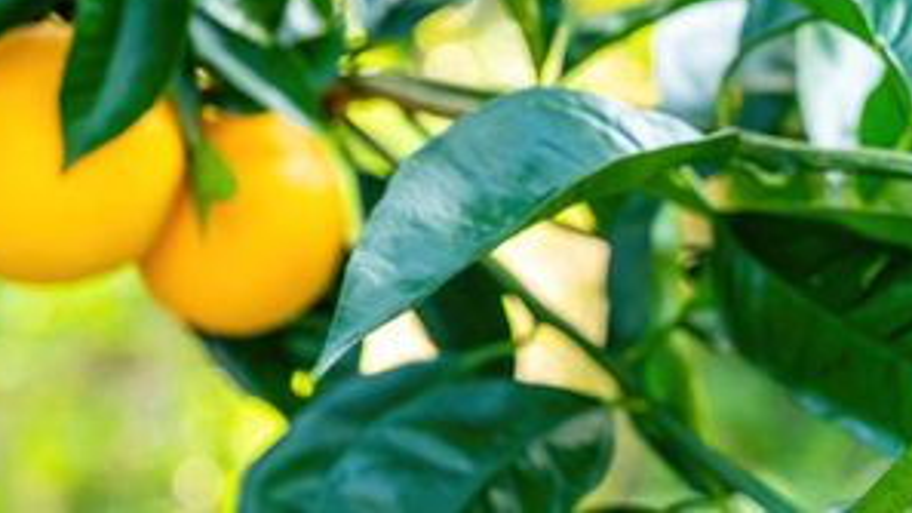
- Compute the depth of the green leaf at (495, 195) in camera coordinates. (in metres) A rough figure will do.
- 0.69 m
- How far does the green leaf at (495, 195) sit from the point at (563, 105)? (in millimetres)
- 48 mm
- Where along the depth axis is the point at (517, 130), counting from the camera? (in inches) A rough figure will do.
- 28 in
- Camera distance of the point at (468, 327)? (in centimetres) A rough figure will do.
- 93 cm
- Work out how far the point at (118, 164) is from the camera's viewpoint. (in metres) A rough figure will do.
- 0.89 m
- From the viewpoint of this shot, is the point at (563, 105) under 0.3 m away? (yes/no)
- No
